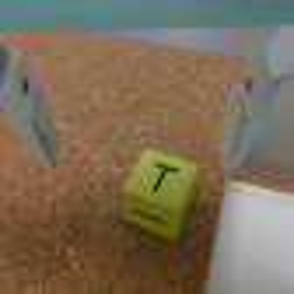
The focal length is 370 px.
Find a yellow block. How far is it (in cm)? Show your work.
Pixel: (159, 197)
Edges: (146, 226), (170, 156)
Size in pixels = √((170 − 146)² + (226 − 156)²) = 74 px
Physical size ≈ 4.3 cm
Distance = focal length × physical size ÷ size in pixels = 370 × 4.3 ÷ 74 = 21.5 cm
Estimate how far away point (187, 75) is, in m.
0.324
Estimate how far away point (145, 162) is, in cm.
21.7
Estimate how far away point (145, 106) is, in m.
0.297
